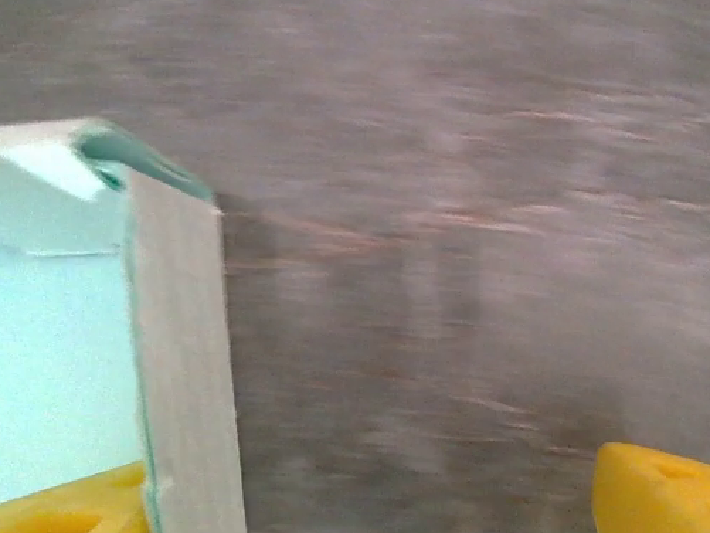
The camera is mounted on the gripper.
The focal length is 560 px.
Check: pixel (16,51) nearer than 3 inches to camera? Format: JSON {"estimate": false}
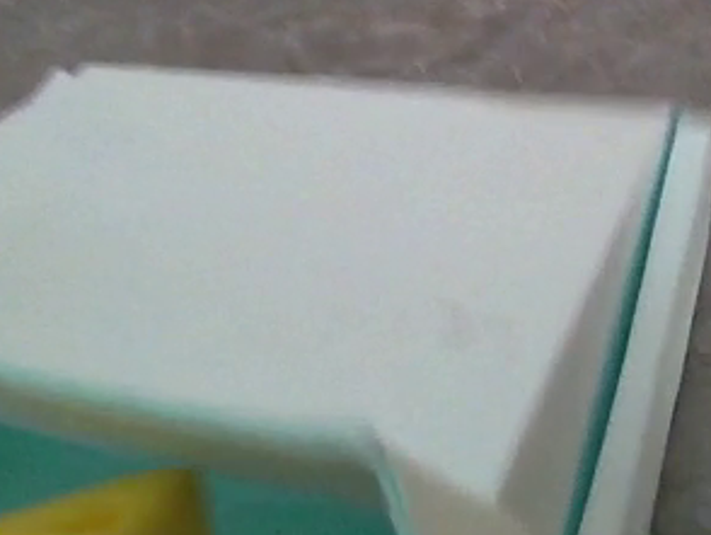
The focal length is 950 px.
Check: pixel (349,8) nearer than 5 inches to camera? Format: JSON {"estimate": false}
